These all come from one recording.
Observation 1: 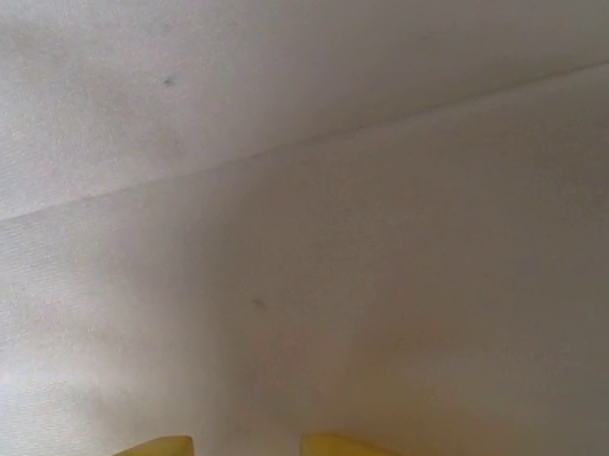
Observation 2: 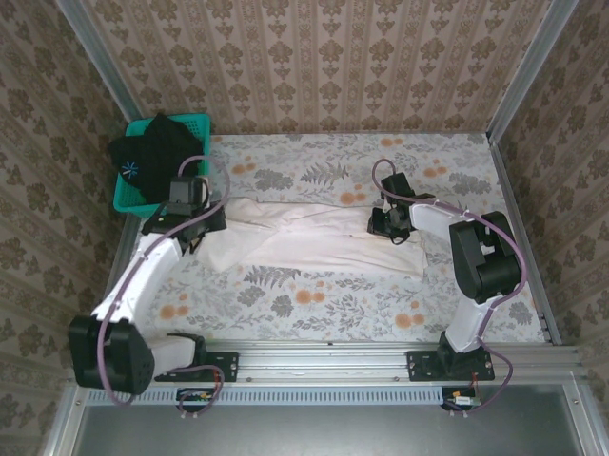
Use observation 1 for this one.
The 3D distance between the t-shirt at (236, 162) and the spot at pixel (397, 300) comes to 29 mm.
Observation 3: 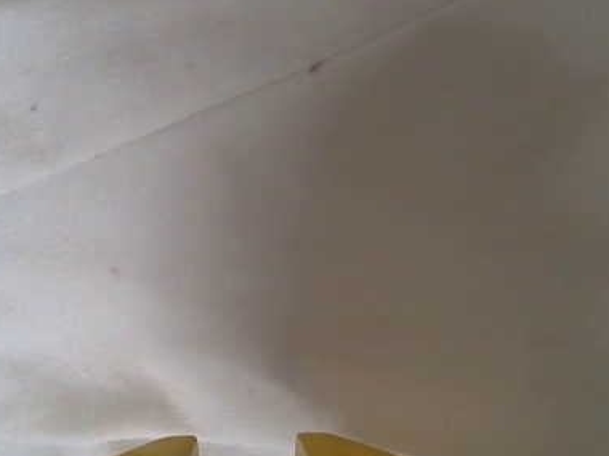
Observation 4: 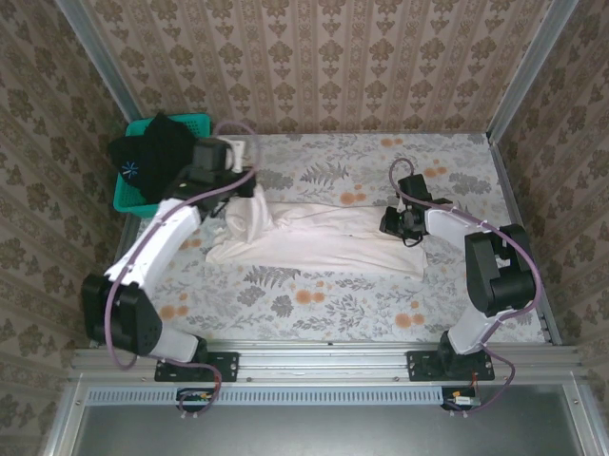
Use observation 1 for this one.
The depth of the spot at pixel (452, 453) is 92 mm.
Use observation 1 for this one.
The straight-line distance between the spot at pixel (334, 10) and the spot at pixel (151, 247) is 42 mm.
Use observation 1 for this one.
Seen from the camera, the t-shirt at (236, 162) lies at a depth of 87 mm.
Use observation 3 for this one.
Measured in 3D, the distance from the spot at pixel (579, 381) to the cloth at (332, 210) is 50 mm.
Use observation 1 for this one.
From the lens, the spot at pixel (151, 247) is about 91 mm away.
